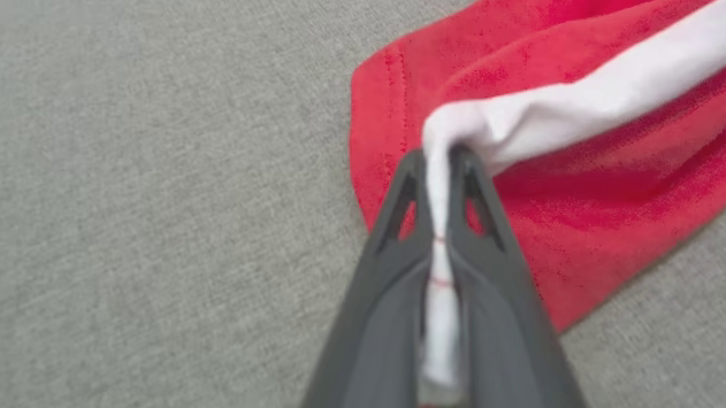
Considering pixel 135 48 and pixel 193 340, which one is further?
pixel 135 48

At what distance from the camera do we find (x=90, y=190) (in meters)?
0.181

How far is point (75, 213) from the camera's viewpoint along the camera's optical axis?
0.177 m

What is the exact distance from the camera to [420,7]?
20.5 cm

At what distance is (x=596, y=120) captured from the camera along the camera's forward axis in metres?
0.103

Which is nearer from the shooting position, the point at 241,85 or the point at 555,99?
the point at 555,99

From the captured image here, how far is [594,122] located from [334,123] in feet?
0.300

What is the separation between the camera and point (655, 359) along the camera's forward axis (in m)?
0.121

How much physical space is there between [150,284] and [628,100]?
0.125 meters

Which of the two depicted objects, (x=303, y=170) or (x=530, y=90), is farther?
(x=303, y=170)

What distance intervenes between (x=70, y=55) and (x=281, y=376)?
0.170 meters

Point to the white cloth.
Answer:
(442, 270)

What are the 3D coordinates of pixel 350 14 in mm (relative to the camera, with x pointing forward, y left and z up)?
(211, 6, 73)

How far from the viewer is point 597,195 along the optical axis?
125mm

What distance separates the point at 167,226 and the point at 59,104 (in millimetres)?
83

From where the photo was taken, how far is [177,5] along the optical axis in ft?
0.801

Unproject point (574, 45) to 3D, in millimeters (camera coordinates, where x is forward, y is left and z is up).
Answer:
(112, -45, 34)

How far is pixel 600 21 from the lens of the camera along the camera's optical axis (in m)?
0.113
